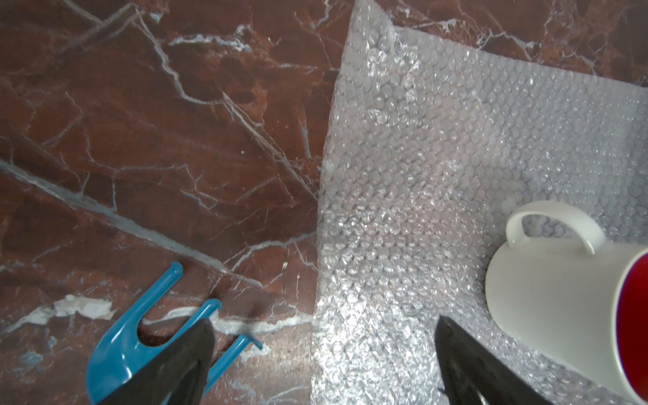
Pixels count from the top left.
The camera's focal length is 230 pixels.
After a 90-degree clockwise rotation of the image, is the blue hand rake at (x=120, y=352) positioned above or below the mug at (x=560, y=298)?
above
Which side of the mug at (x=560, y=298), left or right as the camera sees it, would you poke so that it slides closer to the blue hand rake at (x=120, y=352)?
right
